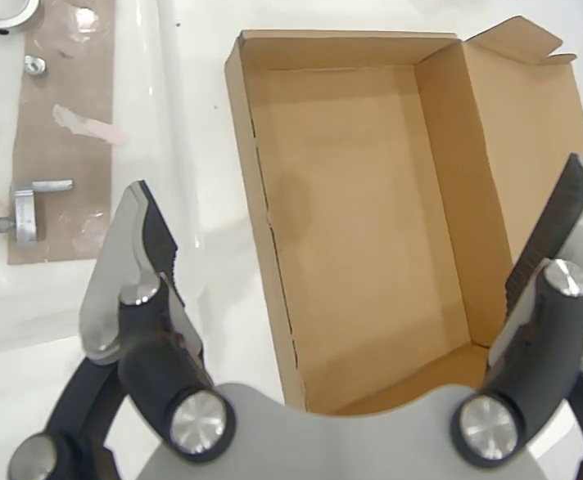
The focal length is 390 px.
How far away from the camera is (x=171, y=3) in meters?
0.304

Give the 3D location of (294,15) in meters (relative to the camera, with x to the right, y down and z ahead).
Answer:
(0.005, -0.213, 0.344)

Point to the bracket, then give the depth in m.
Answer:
(27,211), 0.264 m

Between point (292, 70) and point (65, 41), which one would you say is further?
point (292, 70)

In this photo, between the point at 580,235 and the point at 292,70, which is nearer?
the point at 580,235

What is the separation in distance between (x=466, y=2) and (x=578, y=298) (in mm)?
490

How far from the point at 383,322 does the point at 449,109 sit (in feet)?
0.710

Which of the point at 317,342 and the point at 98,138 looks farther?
the point at 317,342

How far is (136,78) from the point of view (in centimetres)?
30.3

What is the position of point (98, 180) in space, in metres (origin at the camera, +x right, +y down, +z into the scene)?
(-0.139, -0.044, 0.298)

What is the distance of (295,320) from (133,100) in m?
0.223

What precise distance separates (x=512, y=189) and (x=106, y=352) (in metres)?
0.382

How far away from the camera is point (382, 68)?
1.221ft

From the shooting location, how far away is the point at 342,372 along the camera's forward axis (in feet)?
1.202

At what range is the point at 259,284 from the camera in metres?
0.343

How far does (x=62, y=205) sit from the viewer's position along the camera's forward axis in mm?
291

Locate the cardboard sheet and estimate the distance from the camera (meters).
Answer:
[72, 73], 0.287 meters

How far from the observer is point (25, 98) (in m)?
0.278

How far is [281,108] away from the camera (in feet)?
1.105
